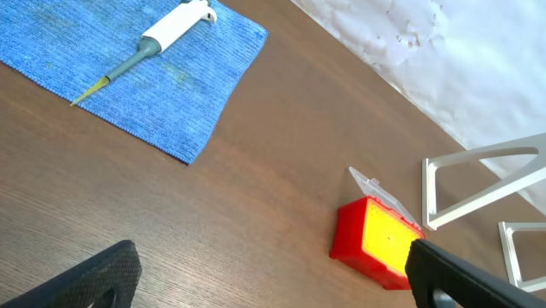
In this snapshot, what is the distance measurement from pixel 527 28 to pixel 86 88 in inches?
30.00

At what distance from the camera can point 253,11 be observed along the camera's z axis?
1.724 ft

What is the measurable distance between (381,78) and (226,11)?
40.9 centimetres

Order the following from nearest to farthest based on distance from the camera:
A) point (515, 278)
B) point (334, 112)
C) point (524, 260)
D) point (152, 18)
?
point (152, 18), point (334, 112), point (515, 278), point (524, 260)

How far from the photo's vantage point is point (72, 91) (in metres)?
0.293

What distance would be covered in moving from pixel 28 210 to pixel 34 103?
11.0 centimetres

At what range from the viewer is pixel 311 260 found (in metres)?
0.369

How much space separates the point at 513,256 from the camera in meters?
0.643

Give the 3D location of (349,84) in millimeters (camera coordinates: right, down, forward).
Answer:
(162, -146, 597)

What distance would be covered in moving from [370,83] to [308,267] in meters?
0.459

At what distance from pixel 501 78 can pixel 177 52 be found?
68.9 cm

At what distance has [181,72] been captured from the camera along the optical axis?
37.8 cm

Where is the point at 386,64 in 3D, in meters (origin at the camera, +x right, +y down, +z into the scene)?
(0.271, -0.214, 0.672)

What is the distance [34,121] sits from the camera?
26.6cm

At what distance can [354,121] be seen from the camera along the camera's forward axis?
0.554 meters

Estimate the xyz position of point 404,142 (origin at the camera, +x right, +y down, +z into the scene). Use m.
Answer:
(0.289, -0.025, 0.620)

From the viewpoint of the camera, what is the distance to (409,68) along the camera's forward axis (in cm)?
66.6

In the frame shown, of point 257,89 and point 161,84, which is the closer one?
point 161,84

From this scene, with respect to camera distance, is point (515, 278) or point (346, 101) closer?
point (346, 101)

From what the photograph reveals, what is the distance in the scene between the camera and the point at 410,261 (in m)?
0.091

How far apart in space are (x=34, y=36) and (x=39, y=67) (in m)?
0.040

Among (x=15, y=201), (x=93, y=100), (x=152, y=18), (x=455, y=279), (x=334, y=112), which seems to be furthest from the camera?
(x=334, y=112)

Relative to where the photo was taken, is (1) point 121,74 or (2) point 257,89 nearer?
(1) point 121,74
